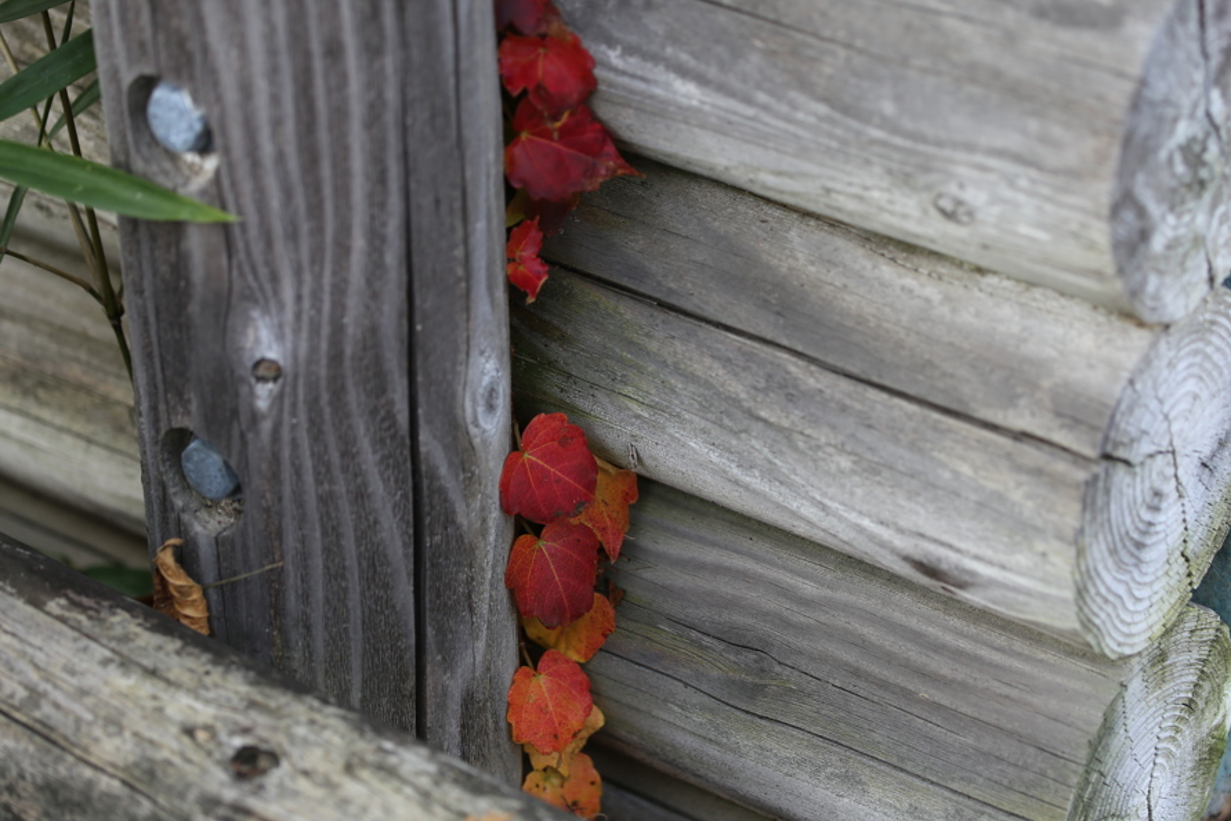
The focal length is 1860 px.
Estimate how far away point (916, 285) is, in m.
0.58
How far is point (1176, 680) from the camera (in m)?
0.65
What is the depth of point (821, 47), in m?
0.54
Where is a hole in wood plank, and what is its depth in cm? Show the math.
Position in the image: (170, 136)
Edge pixels: (140, 78), (210, 199)
Apparent span = √((210 - 140)² + (199 - 78)²) = 140 px
Real span ≈ 4.1 cm
Distance from the camera = focal length × real span / apparent span = 1860 × 4.1 / 140 = 54.5 cm
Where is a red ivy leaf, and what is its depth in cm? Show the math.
Position in the image: (561, 154)
Edge pixels: (507, 147), (637, 172)
Apparent span = √((637 - 507)² + (172 - 147)²) = 132 px
Real span ≈ 4.1 cm
Distance from the camera = focal length × real span / apparent span = 1860 × 4.1 / 132 = 57.8 cm
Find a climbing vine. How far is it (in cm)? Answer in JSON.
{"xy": [551, 442], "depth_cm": 62.3}
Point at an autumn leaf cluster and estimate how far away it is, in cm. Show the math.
Position in the image: (562, 601)
Edge pixels: (558, 805), (562, 415)
Apparent span = √((562 - 558)² + (805 - 415)²) = 390 px
Real span ≈ 13.7 cm
Distance from the camera = focal length × real span / apparent span = 1860 × 13.7 / 390 = 65.3 cm
